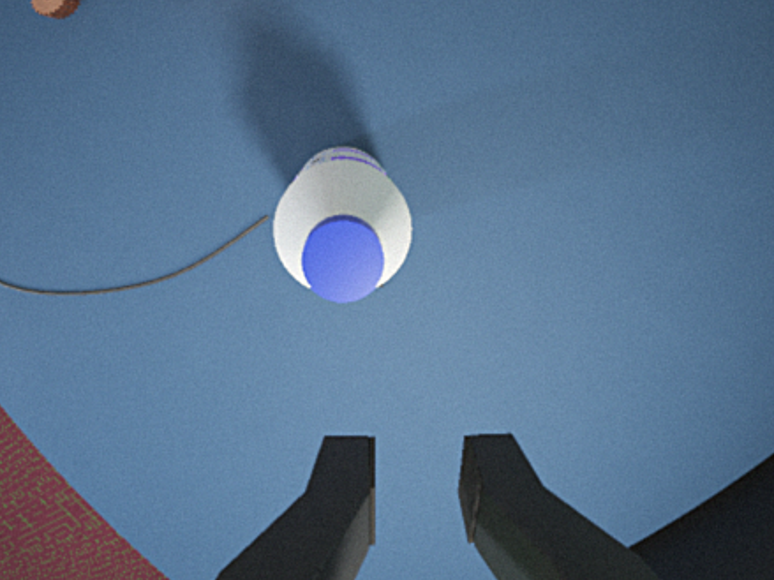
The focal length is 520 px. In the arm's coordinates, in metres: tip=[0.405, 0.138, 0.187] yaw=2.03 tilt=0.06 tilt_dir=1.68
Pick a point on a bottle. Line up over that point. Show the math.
Bottle: at (342, 240)
Spot straight below the gripper: (378, 279)
Error right in the image ≈ -0.015 m
Error up in the image ≈ 0.028 m
Image right, in the arm's axes = (cos(yaw), sin(yaw)) = (cos(2.03), sin(2.03)) = (-0.443, 0.896)
Image up, in the arm's axes = (-sin(yaw), cos(yaw)) = (-0.896, -0.443)
Move = error right * image right + error up * image up = -0.015 * (-0.443, 0.896) + 0.028 * (-0.896, -0.443) = (-0.018, -0.026) m
New position = tip + move = (0.405, 0.138) + (-0.018, -0.026) = (0.387, 0.112) m
Distance to move = sqrt((-0.018)^2 + (-0.026)^2) = 0.032 m
Lined up to begin with (within 0.02 m)? 0.032 >= 0.02, so no
